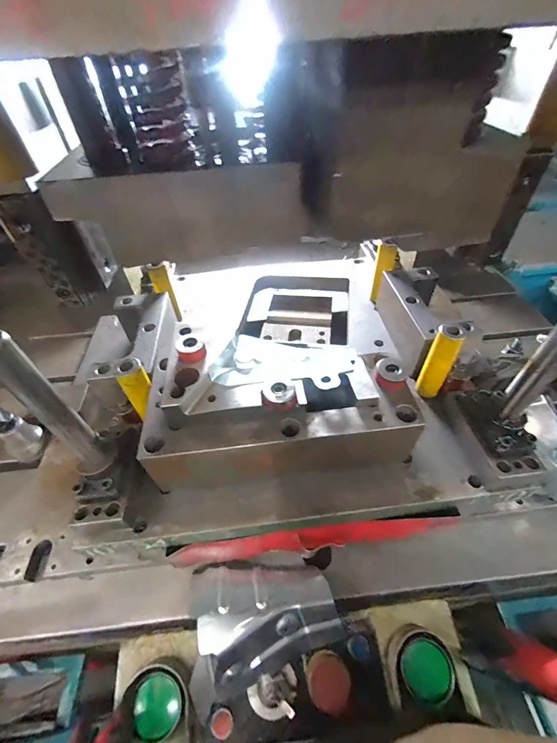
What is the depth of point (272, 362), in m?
0.49
